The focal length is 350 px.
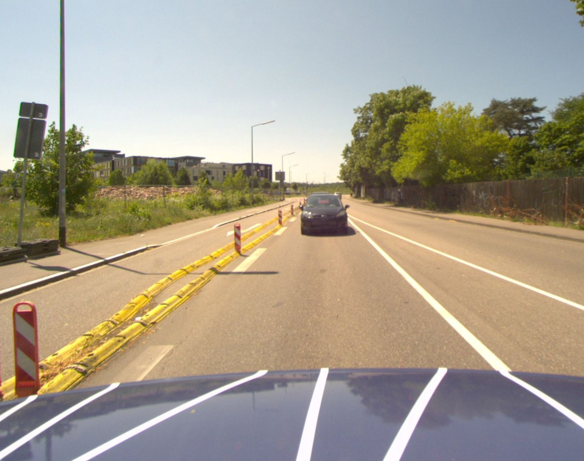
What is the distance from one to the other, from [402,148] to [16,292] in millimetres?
28963

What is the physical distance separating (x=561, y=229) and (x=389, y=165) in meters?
19.4

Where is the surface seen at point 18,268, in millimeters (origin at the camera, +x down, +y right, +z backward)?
(764, -5804, -8285)

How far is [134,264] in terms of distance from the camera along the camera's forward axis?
8863 millimetres

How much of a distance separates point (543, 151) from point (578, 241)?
2082 inches

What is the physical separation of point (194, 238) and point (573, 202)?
15.1 metres

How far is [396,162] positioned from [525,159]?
37615 millimetres

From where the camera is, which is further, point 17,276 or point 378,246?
point 378,246

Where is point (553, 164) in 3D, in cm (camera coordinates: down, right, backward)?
(-1012, 4031, -4915)

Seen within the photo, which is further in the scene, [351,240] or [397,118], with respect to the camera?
[397,118]

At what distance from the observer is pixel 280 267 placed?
25.7 feet

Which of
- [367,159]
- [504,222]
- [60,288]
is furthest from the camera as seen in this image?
[367,159]

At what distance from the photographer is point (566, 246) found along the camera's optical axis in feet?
32.8

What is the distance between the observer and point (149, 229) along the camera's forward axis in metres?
15.2

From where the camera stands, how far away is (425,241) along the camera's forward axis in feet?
36.5

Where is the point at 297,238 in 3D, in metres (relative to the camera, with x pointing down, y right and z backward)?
(0.24, 0.28, -12.49)

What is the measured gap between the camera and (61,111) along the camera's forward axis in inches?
388

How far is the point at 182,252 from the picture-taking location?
10.3 meters

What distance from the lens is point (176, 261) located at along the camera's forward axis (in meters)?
9.11

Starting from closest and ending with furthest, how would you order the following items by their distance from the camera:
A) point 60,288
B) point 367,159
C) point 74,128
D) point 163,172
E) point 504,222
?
point 60,288 → point 504,222 → point 74,128 → point 367,159 → point 163,172

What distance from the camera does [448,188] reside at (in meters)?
24.5

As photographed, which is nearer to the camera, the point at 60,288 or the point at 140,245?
the point at 60,288

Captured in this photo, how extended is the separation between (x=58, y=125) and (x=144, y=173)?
73.3 metres
